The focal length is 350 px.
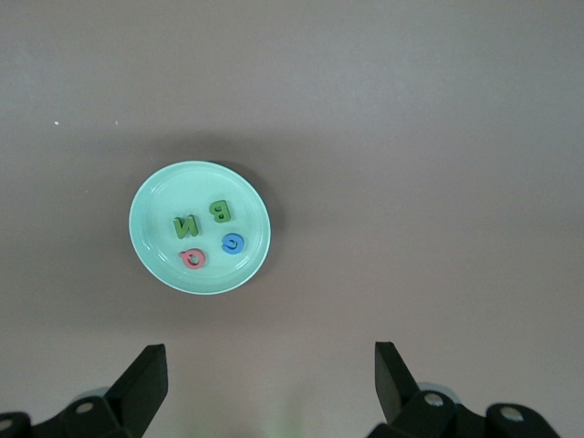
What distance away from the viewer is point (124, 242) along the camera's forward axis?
1.726 ft

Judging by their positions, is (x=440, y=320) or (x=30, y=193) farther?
(x=440, y=320)

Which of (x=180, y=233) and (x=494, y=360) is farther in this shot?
(x=494, y=360)

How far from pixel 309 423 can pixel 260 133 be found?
51.2cm

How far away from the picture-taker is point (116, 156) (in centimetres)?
48.9

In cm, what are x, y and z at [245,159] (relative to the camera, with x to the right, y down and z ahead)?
(-6.8, -8.5, 49.0)

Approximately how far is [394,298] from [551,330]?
10.63 inches

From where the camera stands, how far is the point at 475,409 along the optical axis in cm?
62.0

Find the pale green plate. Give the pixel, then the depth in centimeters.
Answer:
(151, 220), 50.9 centimeters

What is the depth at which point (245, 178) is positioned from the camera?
1.635ft

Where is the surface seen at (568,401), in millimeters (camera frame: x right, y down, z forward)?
(482, 318, 615)

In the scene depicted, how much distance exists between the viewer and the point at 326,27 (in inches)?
17.39

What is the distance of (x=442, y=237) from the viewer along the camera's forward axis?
20.63 inches

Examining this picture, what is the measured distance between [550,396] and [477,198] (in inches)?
15.73

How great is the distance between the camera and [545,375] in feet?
1.962

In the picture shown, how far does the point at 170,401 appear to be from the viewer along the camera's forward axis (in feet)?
2.020

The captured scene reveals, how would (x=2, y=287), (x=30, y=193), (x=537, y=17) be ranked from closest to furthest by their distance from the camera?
(x=537, y=17), (x=30, y=193), (x=2, y=287)

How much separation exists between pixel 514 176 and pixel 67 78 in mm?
624
